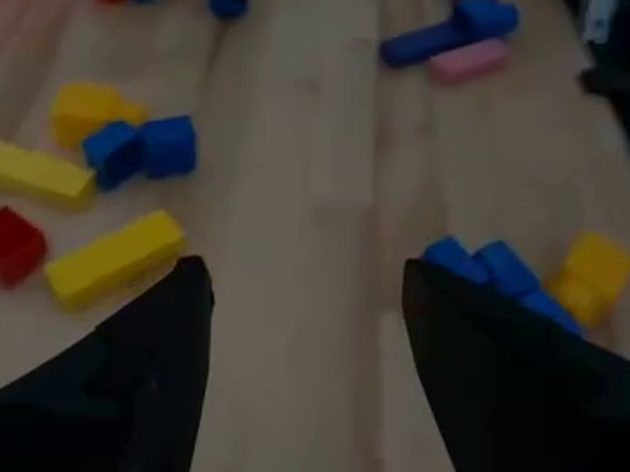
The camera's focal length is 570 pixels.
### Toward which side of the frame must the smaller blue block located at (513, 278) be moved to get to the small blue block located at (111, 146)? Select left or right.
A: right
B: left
B

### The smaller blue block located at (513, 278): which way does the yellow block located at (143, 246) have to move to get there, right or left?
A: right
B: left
A

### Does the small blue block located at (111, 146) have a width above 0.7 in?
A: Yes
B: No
A

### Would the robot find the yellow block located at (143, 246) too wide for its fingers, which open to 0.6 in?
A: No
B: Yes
B

